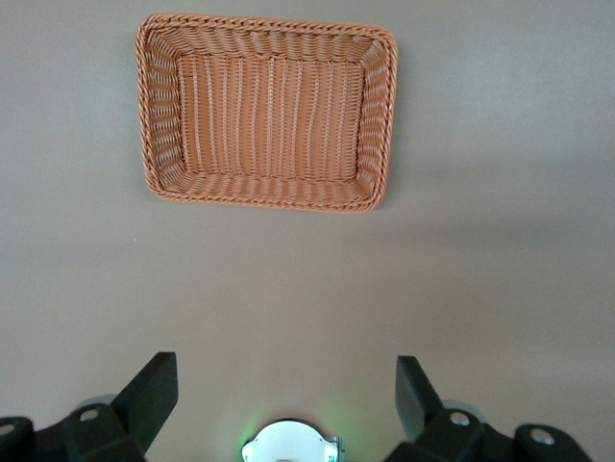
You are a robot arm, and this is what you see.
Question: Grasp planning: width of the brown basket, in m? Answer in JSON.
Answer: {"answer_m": 0.243}

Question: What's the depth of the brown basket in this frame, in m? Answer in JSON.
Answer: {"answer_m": 0.558}

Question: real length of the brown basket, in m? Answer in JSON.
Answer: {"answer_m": 0.343}

